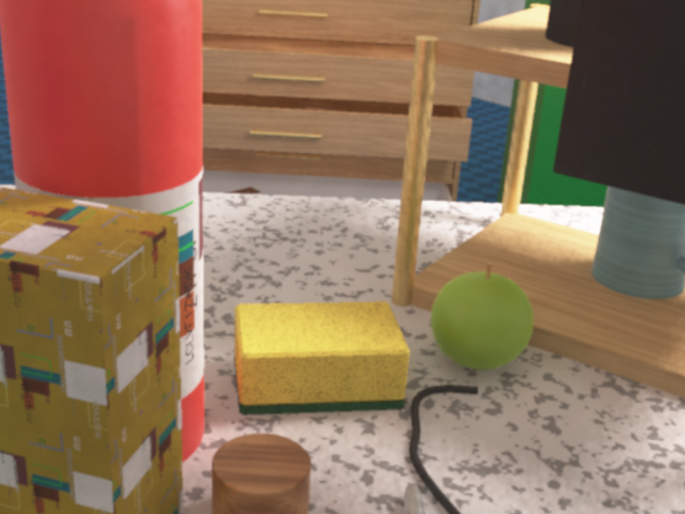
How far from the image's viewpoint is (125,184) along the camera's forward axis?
40.2cm

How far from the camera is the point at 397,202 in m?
0.854

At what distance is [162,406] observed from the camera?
40.1cm

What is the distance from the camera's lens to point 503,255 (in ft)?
2.363

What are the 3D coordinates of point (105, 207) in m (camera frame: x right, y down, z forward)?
(-0.100, -0.021, 0.388)

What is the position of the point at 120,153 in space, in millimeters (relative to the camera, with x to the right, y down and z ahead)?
(-96, -45, 395)

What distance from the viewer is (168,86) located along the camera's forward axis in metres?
0.397

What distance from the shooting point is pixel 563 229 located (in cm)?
77.7

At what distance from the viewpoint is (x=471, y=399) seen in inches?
21.91

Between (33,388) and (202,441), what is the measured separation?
15.9 cm

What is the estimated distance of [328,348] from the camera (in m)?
0.522

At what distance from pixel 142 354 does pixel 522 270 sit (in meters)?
0.392

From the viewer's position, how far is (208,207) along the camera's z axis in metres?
0.815

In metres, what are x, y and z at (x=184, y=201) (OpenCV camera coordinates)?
(-0.074, -0.026, 0.426)
